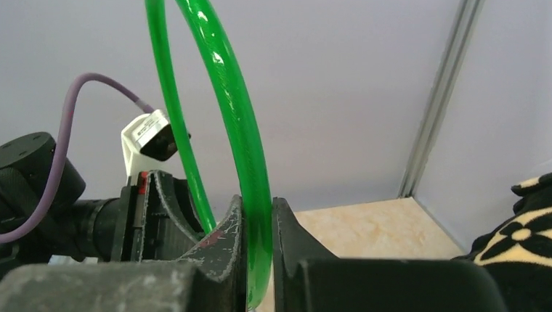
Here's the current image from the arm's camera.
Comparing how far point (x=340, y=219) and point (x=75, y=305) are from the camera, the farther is point (x=340, y=219).
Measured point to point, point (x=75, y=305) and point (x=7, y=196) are 11 inches apart.
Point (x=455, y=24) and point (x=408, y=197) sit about 16 inches from each other.
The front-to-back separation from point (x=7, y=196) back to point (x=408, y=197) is 22 inches.
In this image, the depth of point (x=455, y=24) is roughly 25 inches.
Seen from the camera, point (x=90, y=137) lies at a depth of 23 inches.
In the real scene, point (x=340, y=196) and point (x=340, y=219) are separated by 4 inches, point to point.
